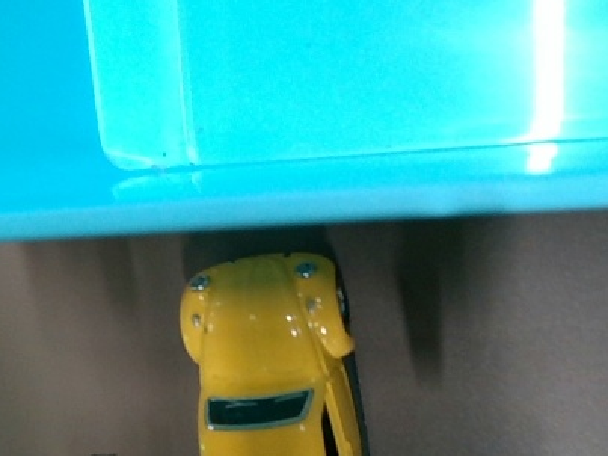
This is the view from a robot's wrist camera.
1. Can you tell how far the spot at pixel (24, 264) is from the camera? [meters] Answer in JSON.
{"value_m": 0.198}
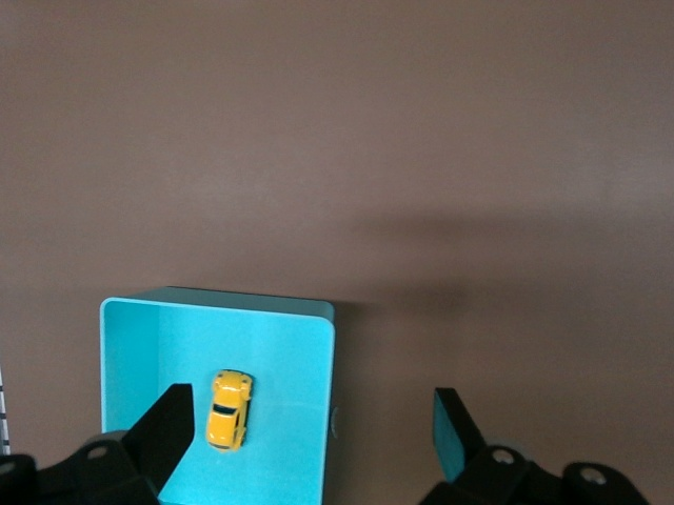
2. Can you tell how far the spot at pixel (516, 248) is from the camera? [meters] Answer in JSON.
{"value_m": 0.477}
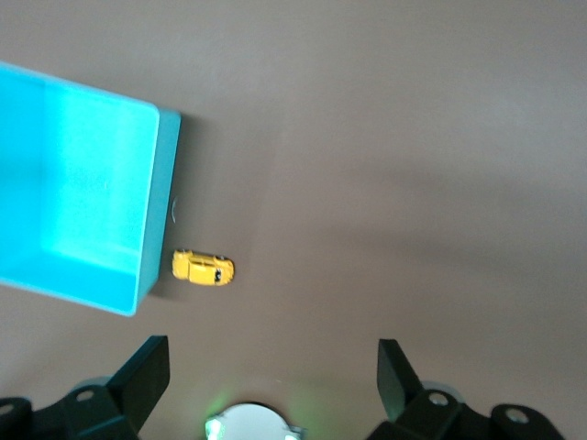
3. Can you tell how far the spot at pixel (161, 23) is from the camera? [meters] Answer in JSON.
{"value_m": 0.517}
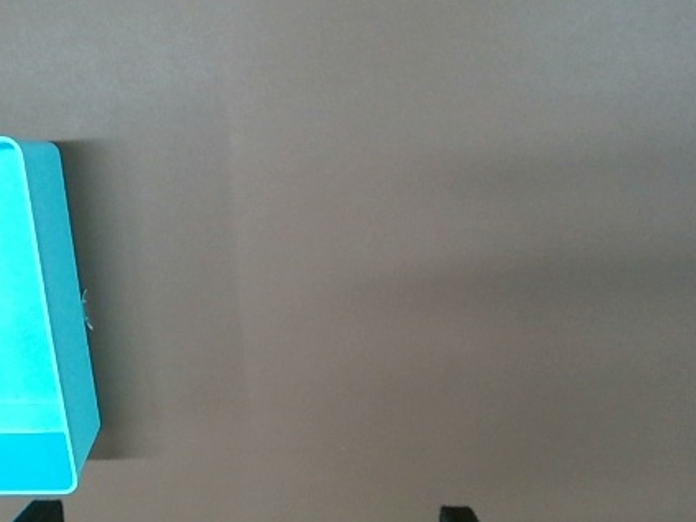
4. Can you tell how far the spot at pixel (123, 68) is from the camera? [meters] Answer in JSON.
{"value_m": 0.567}
